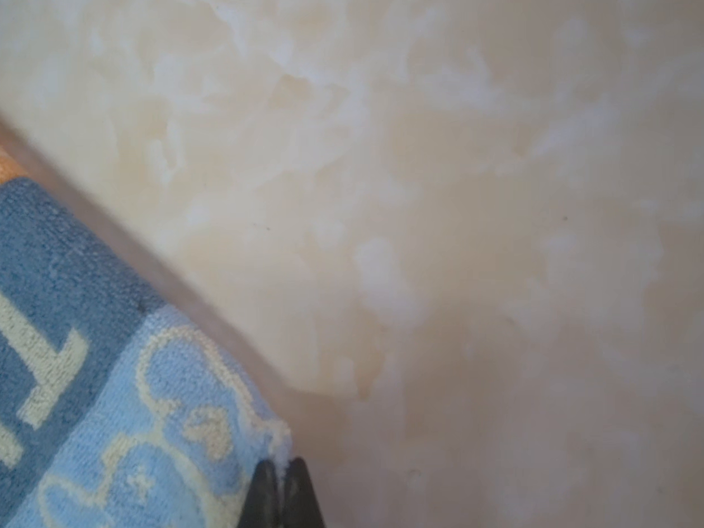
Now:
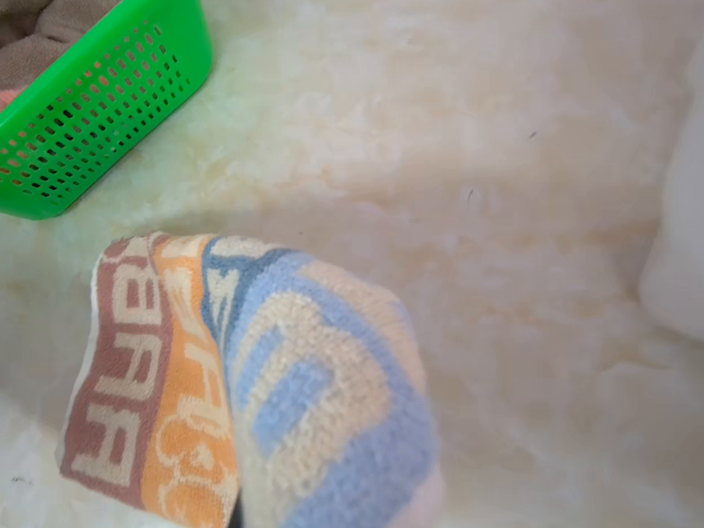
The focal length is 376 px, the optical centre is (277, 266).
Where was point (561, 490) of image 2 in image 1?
[340, 113]
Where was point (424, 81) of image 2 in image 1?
out of view
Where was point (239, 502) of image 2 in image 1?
moved
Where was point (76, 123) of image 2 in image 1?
out of view
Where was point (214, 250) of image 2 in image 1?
moved
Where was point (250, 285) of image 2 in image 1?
moved
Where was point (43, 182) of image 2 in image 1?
out of view
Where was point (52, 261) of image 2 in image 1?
out of view
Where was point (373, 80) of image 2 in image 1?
out of view
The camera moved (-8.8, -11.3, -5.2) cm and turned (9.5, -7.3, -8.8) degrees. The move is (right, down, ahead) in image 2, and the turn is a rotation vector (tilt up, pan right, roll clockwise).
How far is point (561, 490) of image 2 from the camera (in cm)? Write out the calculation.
Match in image 1: (340, 113)
Lens distortion: small, but non-square pixels can throw off triangulation
Depth ≈ 16.7 cm
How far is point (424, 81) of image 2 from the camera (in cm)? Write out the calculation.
Match in image 1: out of view, so can't triangulate
Depth ≈ 24.3 cm
